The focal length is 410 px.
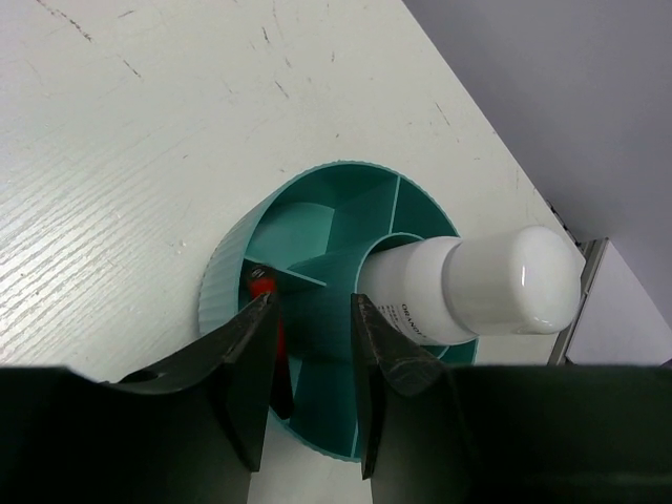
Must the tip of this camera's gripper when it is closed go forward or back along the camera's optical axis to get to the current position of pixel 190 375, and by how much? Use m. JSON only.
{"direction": "back", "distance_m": 0.074}

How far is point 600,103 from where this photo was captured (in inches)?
16.37

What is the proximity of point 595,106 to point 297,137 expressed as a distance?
324 mm

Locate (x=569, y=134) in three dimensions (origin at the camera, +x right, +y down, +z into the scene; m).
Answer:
(0.268, -0.134, 0.452)

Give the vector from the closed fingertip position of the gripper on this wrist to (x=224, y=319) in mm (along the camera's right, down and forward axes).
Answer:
(-39, 10, 25)

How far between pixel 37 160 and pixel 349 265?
7.17 inches

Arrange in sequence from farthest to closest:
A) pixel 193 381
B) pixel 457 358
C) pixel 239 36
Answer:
pixel 239 36 → pixel 457 358 → pixel 193 381

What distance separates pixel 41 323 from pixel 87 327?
21mm

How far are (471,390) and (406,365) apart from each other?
0.163 feet

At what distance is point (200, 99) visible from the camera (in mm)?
278

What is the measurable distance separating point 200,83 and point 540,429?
299 millimetres

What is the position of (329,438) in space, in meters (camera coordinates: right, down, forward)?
(0.001, 0.085, 0.192)

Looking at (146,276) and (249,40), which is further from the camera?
(249,40)

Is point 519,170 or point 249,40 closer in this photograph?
point 249,40

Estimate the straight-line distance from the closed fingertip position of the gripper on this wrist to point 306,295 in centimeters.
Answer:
5.4

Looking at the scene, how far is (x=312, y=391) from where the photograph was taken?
22.8 centimetres

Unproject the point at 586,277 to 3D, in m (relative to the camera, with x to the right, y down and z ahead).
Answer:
(0.308, 0.026, 0.487)

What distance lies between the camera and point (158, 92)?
26.4cm

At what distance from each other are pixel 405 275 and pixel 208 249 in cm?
14.8

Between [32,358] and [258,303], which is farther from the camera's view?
[32,358]

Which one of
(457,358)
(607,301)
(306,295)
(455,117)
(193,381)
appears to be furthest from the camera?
(607,301)

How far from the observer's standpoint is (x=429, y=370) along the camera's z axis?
0.078 meters

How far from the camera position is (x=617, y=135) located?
0.429 m

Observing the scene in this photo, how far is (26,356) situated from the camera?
0.206 m

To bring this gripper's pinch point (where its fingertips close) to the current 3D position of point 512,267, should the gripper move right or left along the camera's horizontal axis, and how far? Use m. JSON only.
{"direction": "right", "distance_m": 0.062}

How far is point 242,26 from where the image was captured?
0.305 metres

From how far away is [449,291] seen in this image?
144mm
